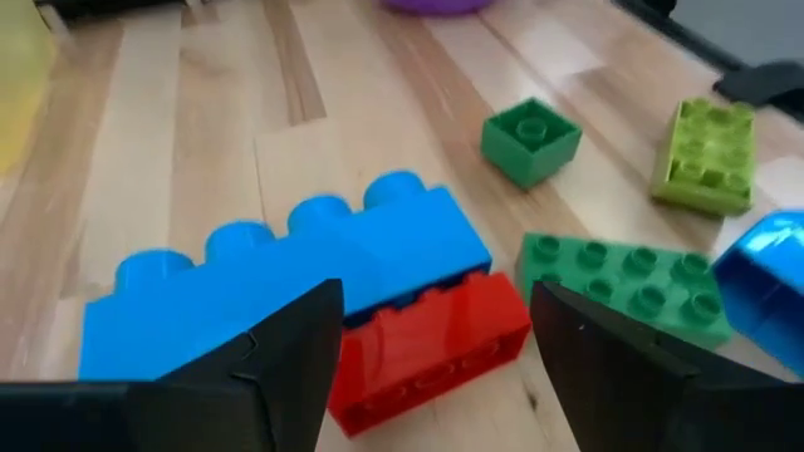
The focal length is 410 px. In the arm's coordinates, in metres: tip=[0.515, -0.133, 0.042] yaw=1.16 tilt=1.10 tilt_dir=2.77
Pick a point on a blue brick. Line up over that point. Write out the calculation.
Blue brick: pixel (397, 249)
Spot straight below the gripper: (442, 325)
Gap right in the picture ≈ -0.013 m
Gap up in the picture ≈ 0.026 m
Picture right, in the arm's axes = (cos(yaw), sin(yaw)) = (cos(1.16), sin(1.16)) = (0.399, 0.917)
Picture up, in the arm's axes = (-sin(yaw), cos(yaw)) = (-0.917, 0.399)
Move = gap right × picture right + gap up × picture up = -0.013 × (0.399, 0.917) + 0.026 × (-0.917, 0.399) = (-0.029, -0.002) m
Target = tip + move = (0.515, -0.133) + (-0.029, -0.002) = (0.486, -0.135) m
Length of the move = √((-0.029)² + (-0.002)²) = 0.029 m
Lined up before the move (within 0.02 m)? 0.029 ≥ 0.02, so no
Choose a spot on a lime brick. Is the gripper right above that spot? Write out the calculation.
Lime brick: pixel (707, 156)
Spot straight below the gripper: (442, 325)
Gap right in the picture ≈ 0.119 m
Gap up in the picture ≈ 0.080 m
Picture right, in the arm's axes = (cos(yaw), sin(yaw)) = (cos(1.16), sin(1.16)) = (0.399, 0.917)
Picture up, in the arm's axes = (-sin(yaw), cos(yaw)) = (-0.917, 0.399)
Move = gap right × picture right + gap up × picture up = 0.119 × (0.399, 0.917) + 0.080 × (-0.917, 0.399) = (-0.026, 0.141) m
Target = tip + move = (0.515, -0.133) + (-0.026, 0.141) = (0.489, 0.008) m
Length of the move = √((-0.026)² + 0.141²) = 0.143 m
Lined up (within 0.02 m)? 0.143 ≥ 0.02, so no
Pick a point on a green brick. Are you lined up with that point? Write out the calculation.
Green brick: pixel (532, 138)
Spot straight below the gripper: (442, 325)
Gap right in the picture ≈ 0.047 m
Gap up in the picture ≈ 0.095 m
Picture right, in the arm's axes = (cos(yaw), sin(yaw)) = (cos(1.16), sin(1.16)) = (0.399, 0.917)
Picture up, in the arm's axes = (-sin(yaw), cos(yaw)) = (-0.917, 0.399)
Move = gap right × picture right + gap up × picture up = 0.047 × (0.399, 0.917) + 0.095 × (-0.917, 0.399) = (-0.068, 0.081) m
Target = tip + move = (0.515, -0.133) + (-0.068, 0.081) = (0.447, -0.052) m
Length of the move = √((-0.068)² + 0.081²) = 0.106 m
Lined up (within 0.02 m)? 0.106 ≥ 0.02, so no
